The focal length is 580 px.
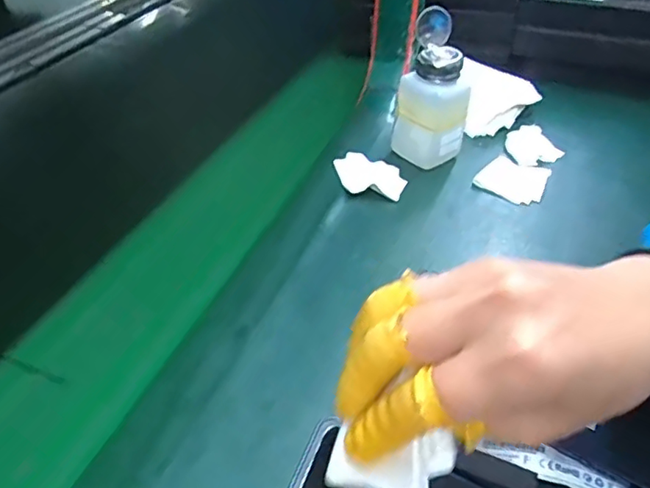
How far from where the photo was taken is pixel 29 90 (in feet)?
2.409

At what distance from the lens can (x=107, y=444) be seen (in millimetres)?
323

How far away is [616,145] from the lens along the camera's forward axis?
0.581 meters

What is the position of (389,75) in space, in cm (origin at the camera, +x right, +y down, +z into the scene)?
(6.9, -18.2, 62.3)

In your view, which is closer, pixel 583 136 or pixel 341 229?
pixel 341 229

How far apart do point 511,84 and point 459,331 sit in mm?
516

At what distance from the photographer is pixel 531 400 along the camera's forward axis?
199 millimetres

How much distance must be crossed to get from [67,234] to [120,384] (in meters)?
0.479

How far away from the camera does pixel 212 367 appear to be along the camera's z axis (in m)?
0.373

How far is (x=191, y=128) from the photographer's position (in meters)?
0.821

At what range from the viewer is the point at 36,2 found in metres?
2.209

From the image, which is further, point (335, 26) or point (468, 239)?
point (335, 26)

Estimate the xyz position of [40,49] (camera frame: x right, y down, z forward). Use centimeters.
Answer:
(-37.5, -25.6, 76.0)

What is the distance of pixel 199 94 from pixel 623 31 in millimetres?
532

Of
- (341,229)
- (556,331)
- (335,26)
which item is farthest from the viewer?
(335,26)

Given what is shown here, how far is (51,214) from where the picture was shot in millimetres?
779

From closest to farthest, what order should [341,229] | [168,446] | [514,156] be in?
[168,446] < [341,229] < [514,156]

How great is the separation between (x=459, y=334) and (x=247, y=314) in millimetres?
217

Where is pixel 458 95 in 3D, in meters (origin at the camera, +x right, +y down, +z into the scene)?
(0.118, -0.131, 0.510)

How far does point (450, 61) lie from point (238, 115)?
0.396 meters

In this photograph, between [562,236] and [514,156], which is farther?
[514,156]

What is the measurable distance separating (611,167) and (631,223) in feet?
0.278

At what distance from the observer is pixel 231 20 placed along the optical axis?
2.500 feet
